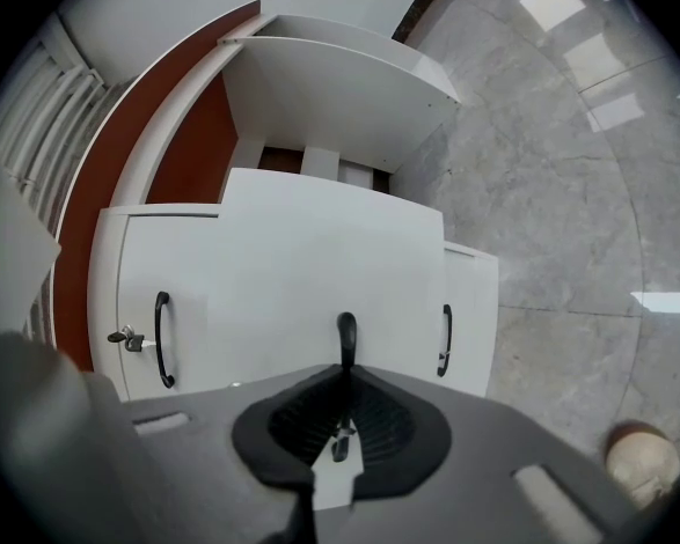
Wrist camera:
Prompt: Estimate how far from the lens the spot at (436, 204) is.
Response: The spot at (436, 204) sits about 53.8cm away.

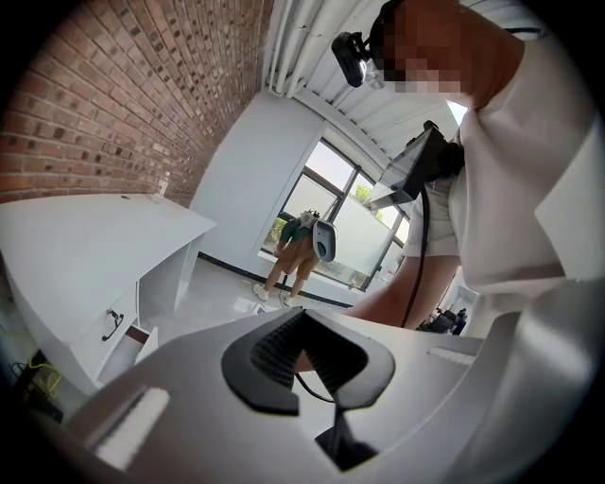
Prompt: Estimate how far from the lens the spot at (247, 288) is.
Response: The spot at (247, 288) sits about 191.6cm away.

